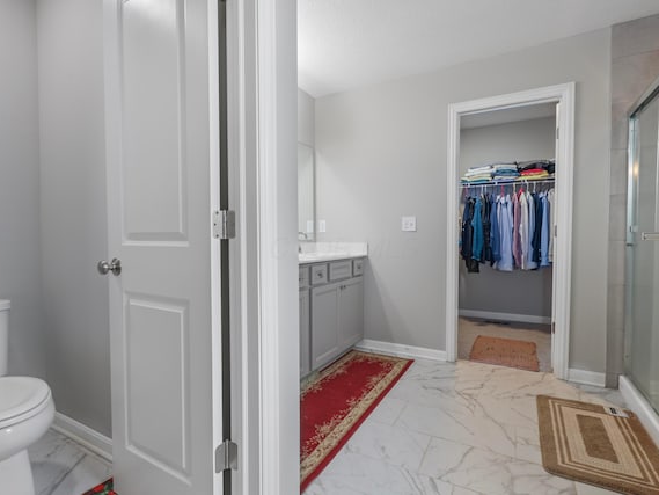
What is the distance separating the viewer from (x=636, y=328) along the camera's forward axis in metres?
1.93

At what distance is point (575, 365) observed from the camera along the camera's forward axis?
2.23m

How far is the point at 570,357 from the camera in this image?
2.23 m

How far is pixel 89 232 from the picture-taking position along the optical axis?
5.09 ft

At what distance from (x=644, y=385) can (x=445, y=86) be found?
232 cm

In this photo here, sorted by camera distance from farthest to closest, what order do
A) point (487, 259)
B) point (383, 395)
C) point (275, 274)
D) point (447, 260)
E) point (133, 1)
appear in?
point (487, 259)
point (447, 260)
point (383, 395)
point (133, 1)
point (275, 274)

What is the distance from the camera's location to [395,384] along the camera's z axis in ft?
7.41

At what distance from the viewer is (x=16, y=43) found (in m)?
1.67

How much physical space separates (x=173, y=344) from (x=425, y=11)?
85.1 inches

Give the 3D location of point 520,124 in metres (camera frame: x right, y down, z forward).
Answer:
(2.23, -1.43, 3.82)

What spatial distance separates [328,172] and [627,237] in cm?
226

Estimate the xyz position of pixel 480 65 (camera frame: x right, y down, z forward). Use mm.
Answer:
(1127, -1356, 2458)

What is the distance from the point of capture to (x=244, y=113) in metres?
0.96

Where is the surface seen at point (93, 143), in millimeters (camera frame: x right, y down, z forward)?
(-1029, -455, 1515)

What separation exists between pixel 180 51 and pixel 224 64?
16cm

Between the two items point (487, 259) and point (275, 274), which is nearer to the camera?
point (275, 274)

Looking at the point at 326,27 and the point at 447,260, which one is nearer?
the point at 326,27

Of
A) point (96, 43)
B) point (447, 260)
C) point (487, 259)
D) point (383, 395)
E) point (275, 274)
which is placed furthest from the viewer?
point (487, 259)

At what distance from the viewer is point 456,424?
5.71 ft

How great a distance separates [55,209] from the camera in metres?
1.70

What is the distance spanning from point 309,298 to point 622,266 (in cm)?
202

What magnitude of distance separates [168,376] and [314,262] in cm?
121

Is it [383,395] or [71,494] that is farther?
[383,395]
